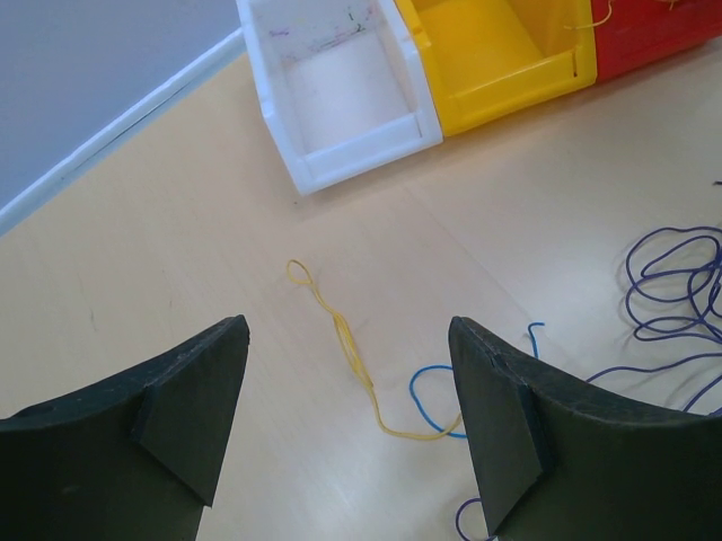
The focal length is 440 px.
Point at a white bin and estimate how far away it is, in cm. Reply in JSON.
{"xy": [344, 96], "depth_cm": 40.8}
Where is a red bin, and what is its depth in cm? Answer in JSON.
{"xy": [645, 30], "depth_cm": 31.2}
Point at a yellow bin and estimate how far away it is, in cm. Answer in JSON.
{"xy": [500, 56], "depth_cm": 38.2}
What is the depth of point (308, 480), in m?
0.303
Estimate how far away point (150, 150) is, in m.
0.446
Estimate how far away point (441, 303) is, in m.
0.324
